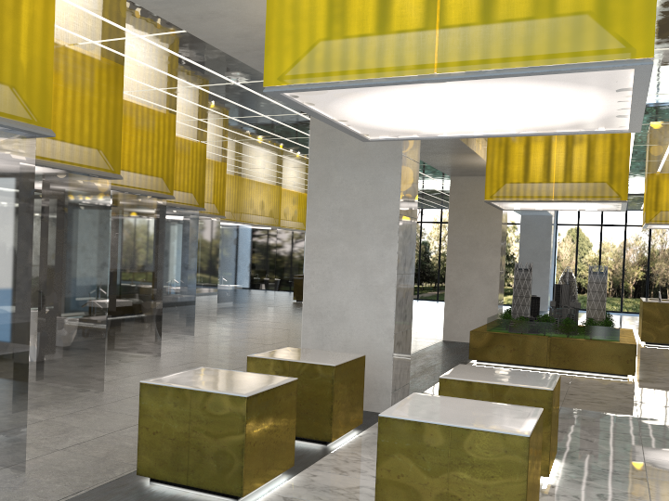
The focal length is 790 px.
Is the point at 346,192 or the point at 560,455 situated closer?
the point at 560,455

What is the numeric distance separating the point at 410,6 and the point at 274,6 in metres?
1.23

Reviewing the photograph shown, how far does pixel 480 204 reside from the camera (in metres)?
27.3

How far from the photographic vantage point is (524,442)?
24.1 feet

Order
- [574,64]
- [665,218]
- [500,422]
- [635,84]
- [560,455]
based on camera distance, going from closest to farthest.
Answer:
[574,64] < [635,84] < [500,422] < [560,455] < [665,218]

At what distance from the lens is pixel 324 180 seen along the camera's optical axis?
14.3m

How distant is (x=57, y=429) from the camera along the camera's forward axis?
1063cm

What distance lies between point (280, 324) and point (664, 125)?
47.1 feet

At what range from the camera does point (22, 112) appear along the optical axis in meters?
8.08

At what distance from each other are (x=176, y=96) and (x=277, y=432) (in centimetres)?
983

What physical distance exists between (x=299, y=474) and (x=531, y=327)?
13.2m

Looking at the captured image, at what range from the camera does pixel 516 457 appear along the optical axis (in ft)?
24.2

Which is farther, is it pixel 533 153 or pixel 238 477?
pixel 533 153

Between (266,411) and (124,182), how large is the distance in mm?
9599

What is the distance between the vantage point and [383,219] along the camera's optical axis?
1399 centimetres

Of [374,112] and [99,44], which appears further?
[99,44]

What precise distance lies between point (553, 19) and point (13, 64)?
5.10 meters

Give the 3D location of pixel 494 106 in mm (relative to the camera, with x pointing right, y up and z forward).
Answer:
(1503, 1403, 8368)

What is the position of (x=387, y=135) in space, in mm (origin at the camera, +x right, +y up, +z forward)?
(627, 1426, 10368)

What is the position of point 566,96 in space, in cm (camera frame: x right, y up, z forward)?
(201, 139, 788)

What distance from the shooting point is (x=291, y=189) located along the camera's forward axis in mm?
40856

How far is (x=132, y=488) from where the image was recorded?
8.32m

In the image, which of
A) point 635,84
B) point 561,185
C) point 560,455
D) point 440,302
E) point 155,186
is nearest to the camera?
point 635,84
